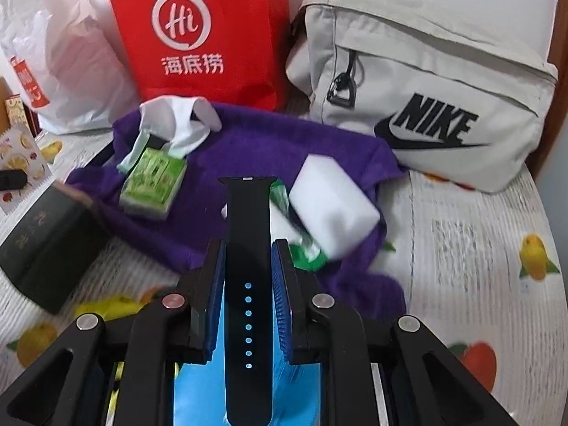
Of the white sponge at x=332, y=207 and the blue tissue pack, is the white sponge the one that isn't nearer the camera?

yes

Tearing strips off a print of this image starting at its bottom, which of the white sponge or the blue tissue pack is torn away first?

the blue tissue pack

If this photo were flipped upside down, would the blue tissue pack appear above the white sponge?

yes

